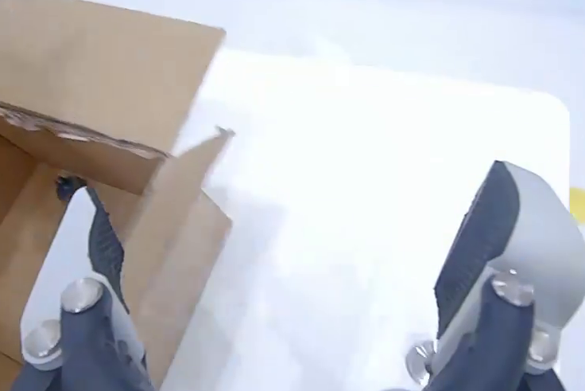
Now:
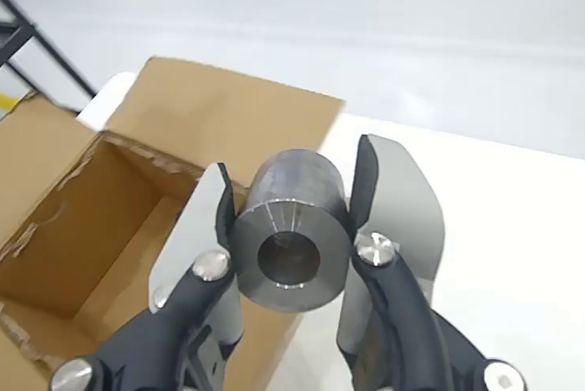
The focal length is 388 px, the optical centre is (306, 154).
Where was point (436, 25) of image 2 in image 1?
out of view
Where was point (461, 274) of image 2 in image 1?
[366, 205]
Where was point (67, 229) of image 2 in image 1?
out of view
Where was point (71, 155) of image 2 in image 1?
out of view
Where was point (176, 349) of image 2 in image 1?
on the gripper
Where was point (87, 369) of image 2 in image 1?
on the gripper
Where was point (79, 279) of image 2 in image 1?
out of view
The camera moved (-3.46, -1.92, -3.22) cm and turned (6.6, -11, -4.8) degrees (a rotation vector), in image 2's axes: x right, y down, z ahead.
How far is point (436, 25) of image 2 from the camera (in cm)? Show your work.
In image 1: out of view, so can't triangulate
Depth by eye ~ 156.4 cm
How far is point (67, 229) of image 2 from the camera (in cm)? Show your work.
In image 1: out of view, so can't triangulate
Depth by eye ~ 47.1 cm
